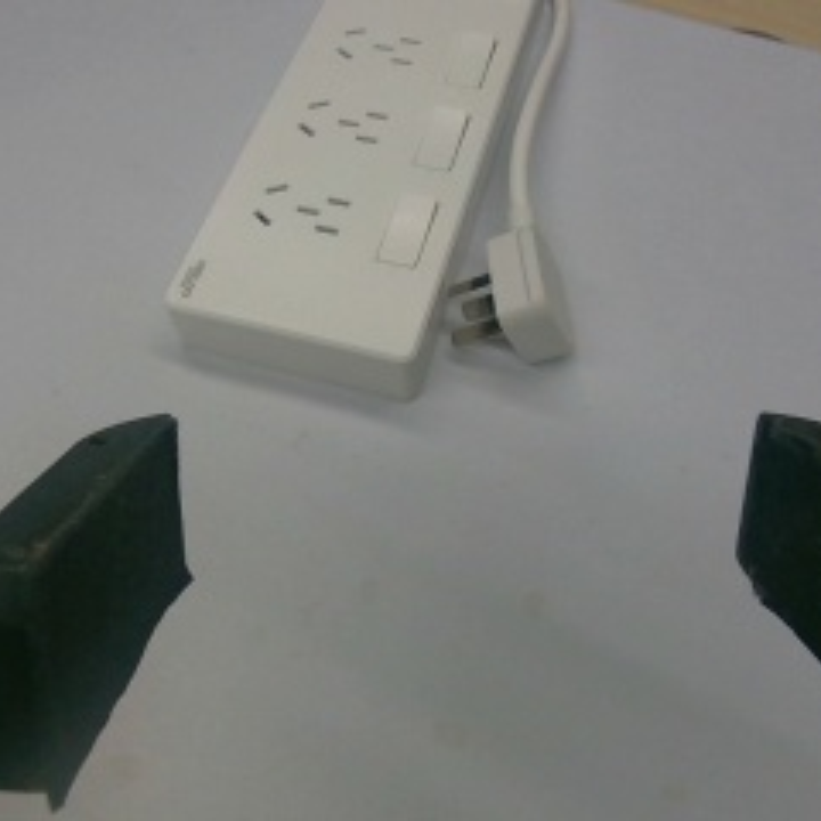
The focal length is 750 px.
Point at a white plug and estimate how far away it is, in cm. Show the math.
Pixel: (518, 313)
Edge pixels: (489, 239), (517, 352)
Size in pixels = sqrt((517 - 489)^2 + (352 - 239)^2) = 116 px
Real size: about 3.7 cm
Distance = focal length * real size / size in pixels = 750 * 3.7 / 116 = 23.9 cm
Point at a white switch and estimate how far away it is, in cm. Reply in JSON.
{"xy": [415, 210], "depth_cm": 25.2}
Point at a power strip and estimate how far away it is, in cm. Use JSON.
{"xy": [306, 295], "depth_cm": 23.9}
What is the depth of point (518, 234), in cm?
23.4
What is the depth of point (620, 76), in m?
0.31
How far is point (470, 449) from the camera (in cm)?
23.7
